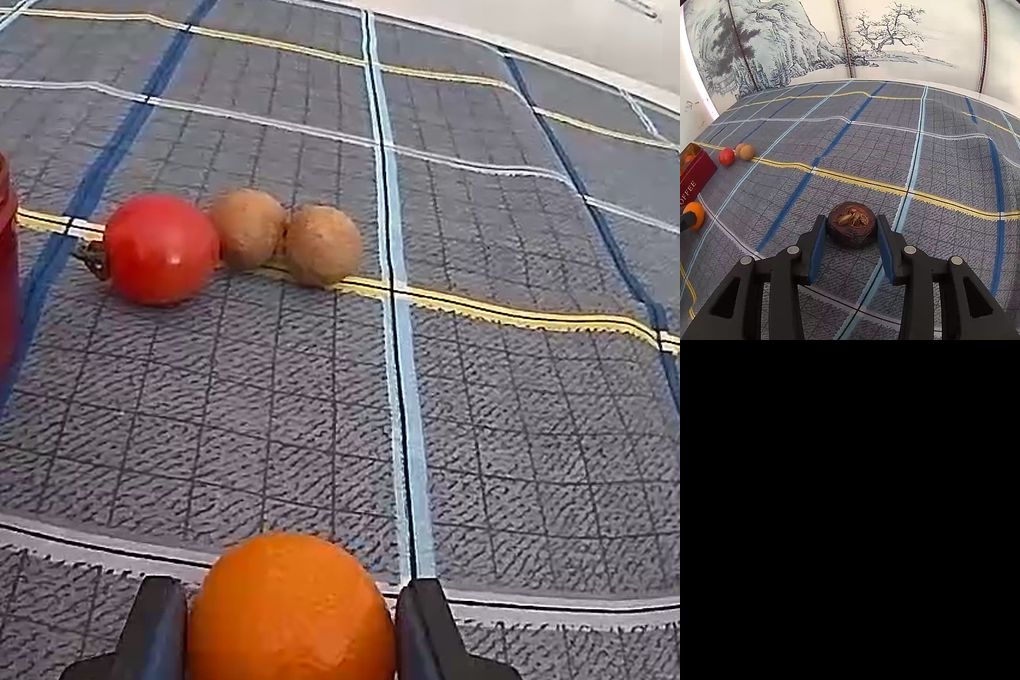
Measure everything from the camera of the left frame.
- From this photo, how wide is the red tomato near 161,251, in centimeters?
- 3.2cm
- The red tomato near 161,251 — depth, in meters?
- 0.189m
